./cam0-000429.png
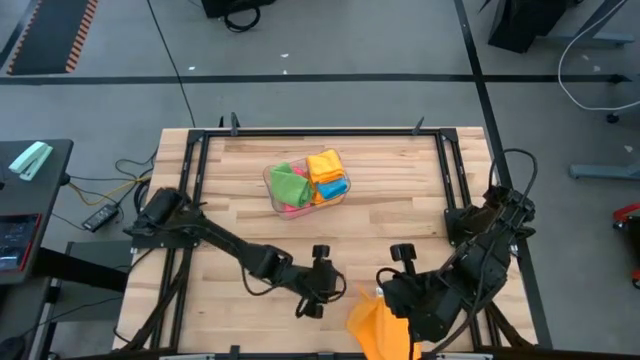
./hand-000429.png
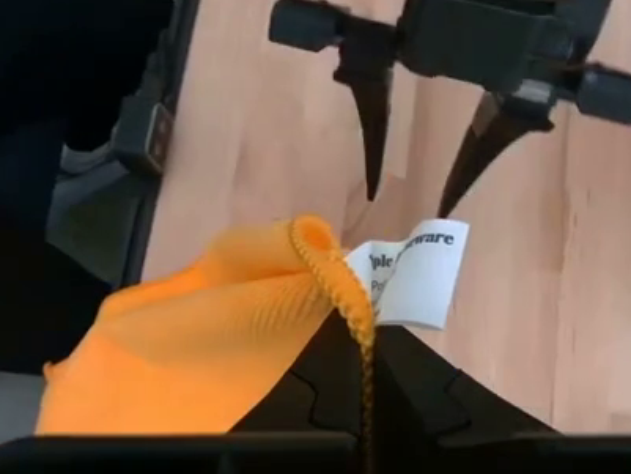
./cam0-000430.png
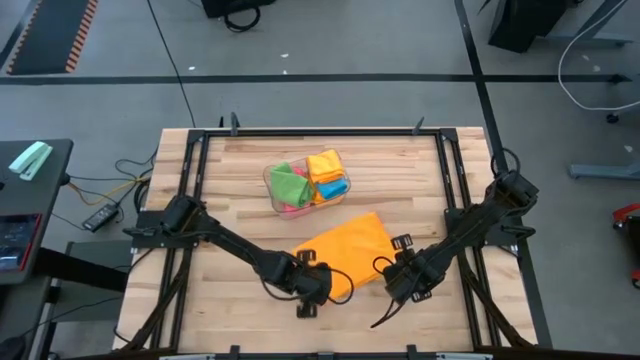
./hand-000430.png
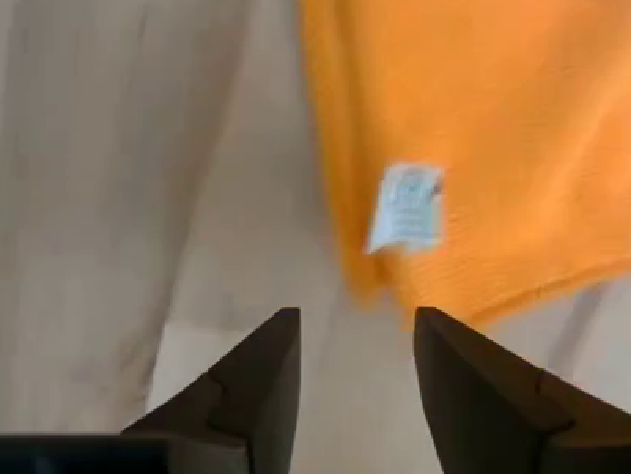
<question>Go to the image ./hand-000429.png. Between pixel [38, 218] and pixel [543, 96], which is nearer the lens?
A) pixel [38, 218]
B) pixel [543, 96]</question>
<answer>B</answer>
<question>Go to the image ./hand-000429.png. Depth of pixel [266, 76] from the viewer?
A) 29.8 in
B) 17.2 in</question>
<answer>B</answer>
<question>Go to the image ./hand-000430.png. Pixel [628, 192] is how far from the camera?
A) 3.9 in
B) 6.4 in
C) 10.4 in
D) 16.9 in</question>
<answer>B</answer>
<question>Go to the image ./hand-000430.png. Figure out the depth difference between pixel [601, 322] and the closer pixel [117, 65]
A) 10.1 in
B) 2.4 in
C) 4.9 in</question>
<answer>B</answer>
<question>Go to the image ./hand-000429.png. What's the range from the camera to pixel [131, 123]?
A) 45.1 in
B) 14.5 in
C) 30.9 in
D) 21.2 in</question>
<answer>B</answer>
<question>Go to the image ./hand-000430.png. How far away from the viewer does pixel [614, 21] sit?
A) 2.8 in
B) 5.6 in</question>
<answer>B</answer>
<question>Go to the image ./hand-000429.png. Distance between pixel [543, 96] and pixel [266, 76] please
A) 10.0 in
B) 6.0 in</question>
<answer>A</answer>
